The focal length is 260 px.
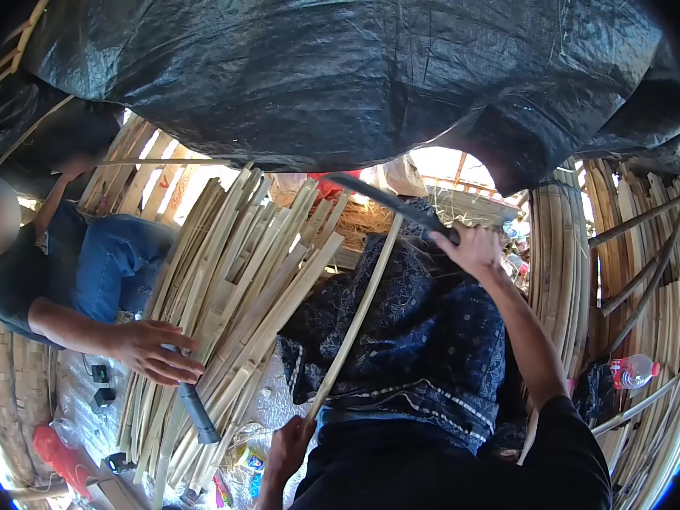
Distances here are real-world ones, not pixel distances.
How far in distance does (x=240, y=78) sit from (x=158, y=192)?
678 mm

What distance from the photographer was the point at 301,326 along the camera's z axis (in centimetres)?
61.0

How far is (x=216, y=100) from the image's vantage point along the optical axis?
449 mm

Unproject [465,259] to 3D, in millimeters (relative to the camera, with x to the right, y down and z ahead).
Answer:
(234, 7, 448)

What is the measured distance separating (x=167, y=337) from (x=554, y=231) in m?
0.832

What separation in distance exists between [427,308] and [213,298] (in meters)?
0.506

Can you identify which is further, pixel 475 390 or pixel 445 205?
pixel 445 205

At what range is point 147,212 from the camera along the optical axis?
2.638ft

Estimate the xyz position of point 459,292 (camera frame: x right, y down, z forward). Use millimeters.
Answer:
(261, 80, 526)

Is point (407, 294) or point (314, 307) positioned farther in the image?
point (314, 307)

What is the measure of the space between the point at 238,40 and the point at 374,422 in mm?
717

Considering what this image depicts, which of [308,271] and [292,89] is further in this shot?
[308,271]

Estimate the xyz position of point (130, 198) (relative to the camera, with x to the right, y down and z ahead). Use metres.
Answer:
(-0.712, -0.201, 0.660)

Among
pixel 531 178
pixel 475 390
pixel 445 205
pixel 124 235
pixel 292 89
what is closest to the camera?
pixel 475 390

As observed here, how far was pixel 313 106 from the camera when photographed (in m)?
0.519

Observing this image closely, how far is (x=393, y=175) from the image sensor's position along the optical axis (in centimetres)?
99.1

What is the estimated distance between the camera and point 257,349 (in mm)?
575

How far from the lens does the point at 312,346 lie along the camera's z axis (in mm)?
582

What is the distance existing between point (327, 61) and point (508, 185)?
0.628m

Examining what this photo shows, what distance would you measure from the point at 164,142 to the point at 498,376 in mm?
1259

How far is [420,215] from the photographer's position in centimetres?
48.6

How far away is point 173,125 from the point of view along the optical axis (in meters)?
0.526

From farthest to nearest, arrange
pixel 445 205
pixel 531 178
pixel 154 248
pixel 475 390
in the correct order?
pixel 445 205 > pixel 154 248 > pixel 531 178 > pixel 475 390
